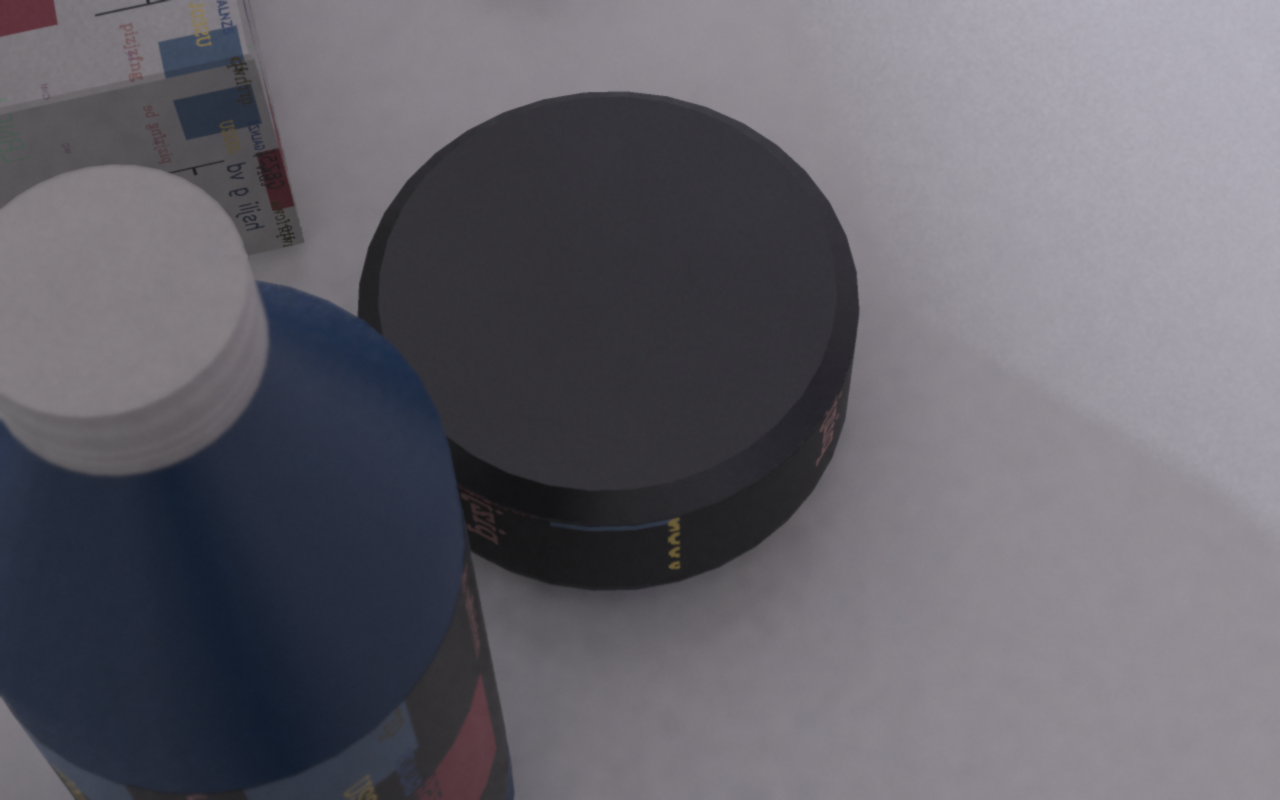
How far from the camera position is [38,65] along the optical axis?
38.0 centimetres

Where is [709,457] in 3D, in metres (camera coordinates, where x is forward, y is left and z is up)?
(0.370, -0.011, -0.009)

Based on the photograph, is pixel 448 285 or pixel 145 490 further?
pixel 448 285

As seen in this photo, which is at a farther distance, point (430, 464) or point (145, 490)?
point (430, 464)

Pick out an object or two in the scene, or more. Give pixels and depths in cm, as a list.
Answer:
- bottle (223, 522): 25.0 cm

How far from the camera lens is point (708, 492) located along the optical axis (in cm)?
37.0

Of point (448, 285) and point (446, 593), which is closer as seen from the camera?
point (446, 593)

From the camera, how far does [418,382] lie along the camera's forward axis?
0.285 m

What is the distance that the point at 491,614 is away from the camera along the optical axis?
0.396 metres

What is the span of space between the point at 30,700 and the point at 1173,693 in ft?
0.661

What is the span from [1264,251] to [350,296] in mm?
170

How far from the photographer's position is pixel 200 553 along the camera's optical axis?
0.251m

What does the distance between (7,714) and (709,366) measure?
13.2 cm

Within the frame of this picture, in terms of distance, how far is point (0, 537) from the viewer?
10.15 inches

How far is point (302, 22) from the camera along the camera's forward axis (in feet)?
1.498

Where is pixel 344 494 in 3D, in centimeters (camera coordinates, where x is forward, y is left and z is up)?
(26.1, 3.4, -1.1)

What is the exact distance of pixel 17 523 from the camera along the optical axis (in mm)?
254
